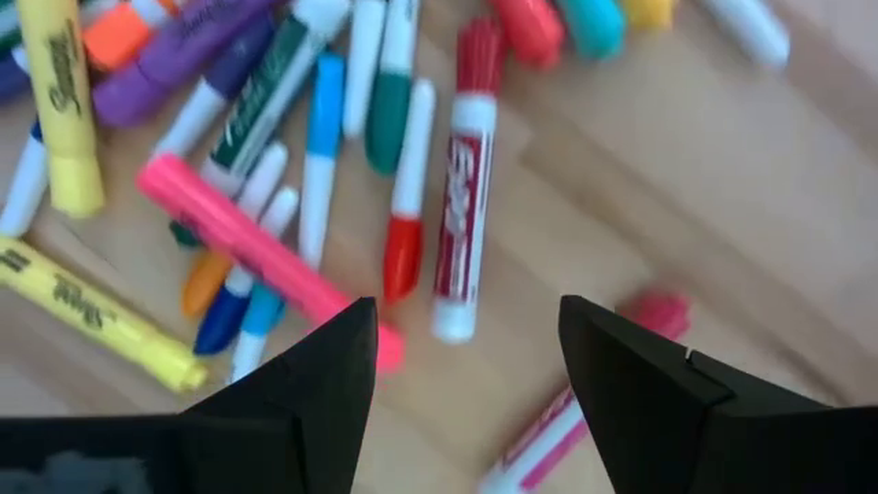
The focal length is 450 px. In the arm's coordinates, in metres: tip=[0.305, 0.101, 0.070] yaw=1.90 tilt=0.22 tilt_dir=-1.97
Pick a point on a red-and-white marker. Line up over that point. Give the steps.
Red-and-white marker: at (461, 179)
Spot straight below the gripper: (495, 249)
Error right in the image ≈ -0.012 m
Error up in the image ≈ 0.030 m
Image right, in the arm's axes = (cos(yaw), sin(yaw)) = (cos(1.90), sin(1.90)) = (-0.323, 0.946)
Image up, in the arm's axes = (-sin(yaw), cos(yaw)) = (-0.946, -0.323)
Move = error right × image right + error up × image up = -0.012 × (-0.323, 0.946) + 0.030 × (-0.946, -0.323) = (-0.025, -0.021) m
Goal = tip + move = (0.305, 0.101) + (-0.025, -0.021) = (0.280, 0.080) m
Distance to move = √((-0.025)² + (-0.021)²) = 0.033 m
Already lined up (within 0.02 m)? 0.033 ≥ 0.02, so no
